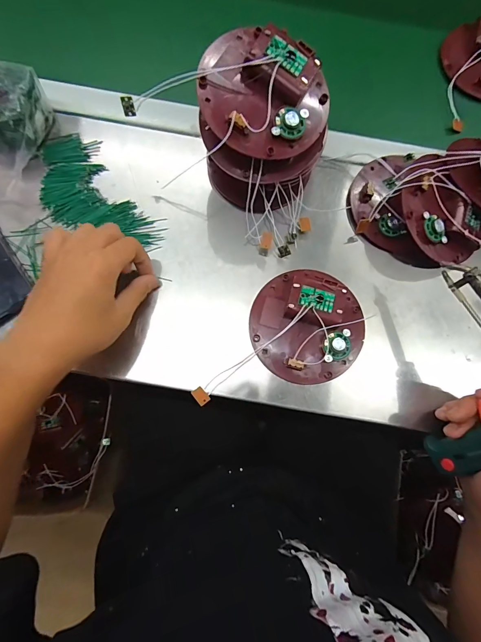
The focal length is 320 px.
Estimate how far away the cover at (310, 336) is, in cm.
34.2
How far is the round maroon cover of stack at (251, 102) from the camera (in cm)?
29.1
